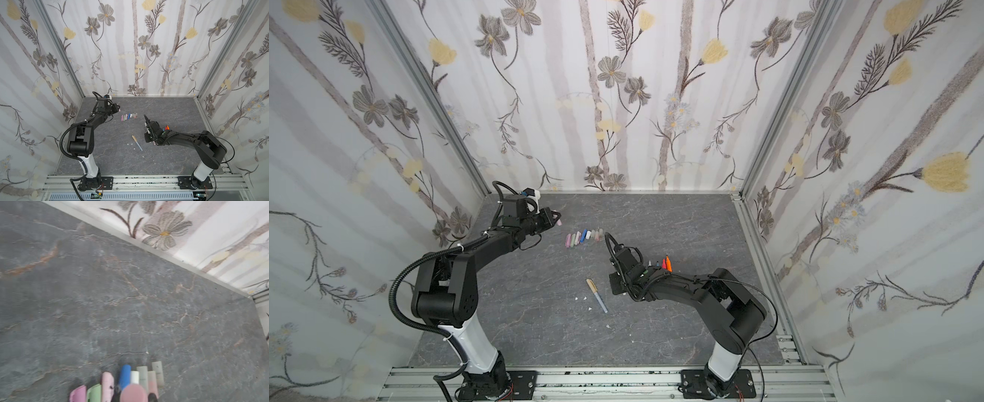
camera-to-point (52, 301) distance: 0.217m
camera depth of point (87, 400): 0.198m
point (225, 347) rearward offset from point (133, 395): 0.362m
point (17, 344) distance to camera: 0.181m
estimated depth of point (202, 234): 0.408m
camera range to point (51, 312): 0.211m
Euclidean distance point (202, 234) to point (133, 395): 0.411m
